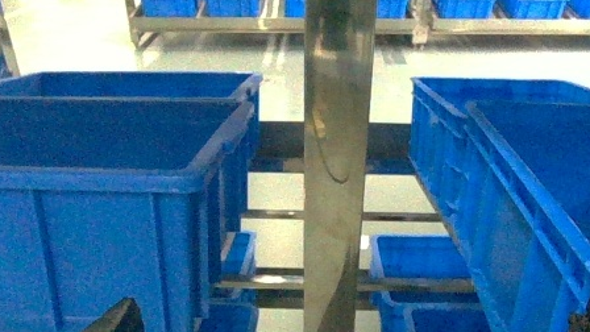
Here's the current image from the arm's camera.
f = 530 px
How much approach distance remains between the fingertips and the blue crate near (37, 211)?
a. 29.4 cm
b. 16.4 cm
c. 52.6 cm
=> a
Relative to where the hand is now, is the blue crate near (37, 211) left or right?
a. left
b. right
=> a
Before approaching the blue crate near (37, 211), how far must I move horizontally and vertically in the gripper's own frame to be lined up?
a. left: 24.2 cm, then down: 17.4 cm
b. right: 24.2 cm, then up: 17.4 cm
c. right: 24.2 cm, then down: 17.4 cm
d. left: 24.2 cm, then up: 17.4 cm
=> a
